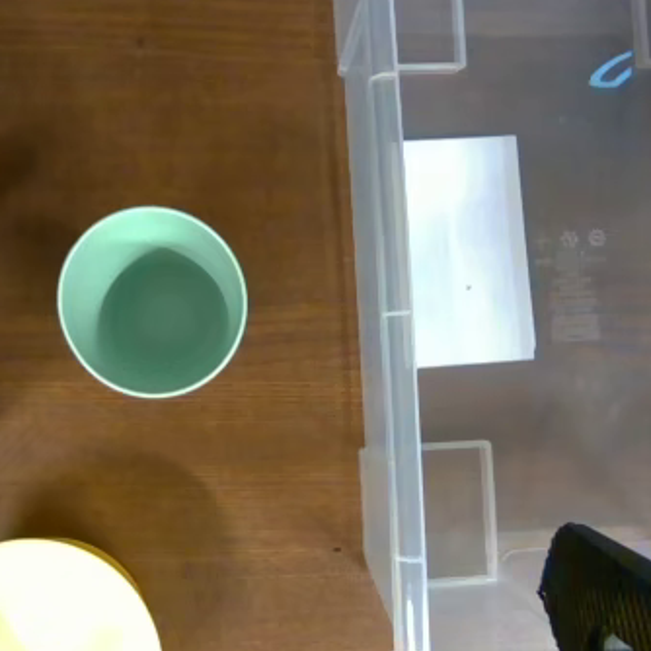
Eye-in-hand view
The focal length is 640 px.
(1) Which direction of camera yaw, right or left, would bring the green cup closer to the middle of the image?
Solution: Left
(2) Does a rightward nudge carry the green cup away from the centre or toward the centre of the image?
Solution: Toward the centre
